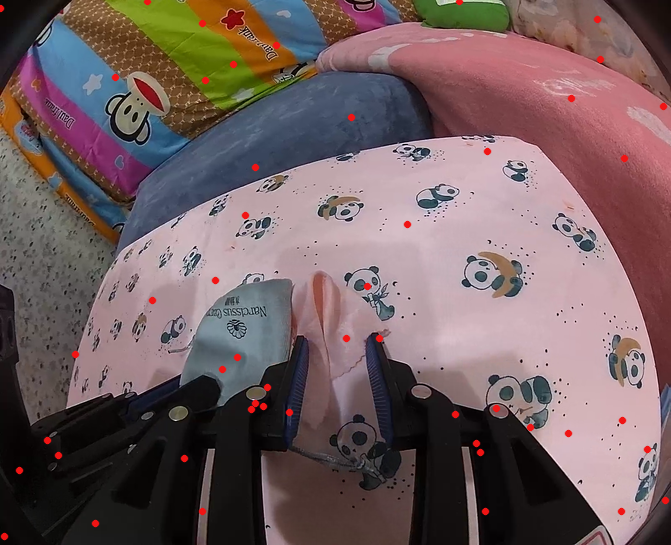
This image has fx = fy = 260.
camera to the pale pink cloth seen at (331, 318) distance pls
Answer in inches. Roughly 5.2 inches.
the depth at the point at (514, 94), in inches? Roughly 7.5 inches.
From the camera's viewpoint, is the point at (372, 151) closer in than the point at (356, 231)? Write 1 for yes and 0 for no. 0
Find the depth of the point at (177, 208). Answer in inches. Roughly 14.9 inches.
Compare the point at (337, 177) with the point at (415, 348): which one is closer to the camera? The point at (415, 348).
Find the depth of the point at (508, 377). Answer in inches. Roughly 3.7 inches.
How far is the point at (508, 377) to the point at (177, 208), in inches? Roughly 19.2 inches.
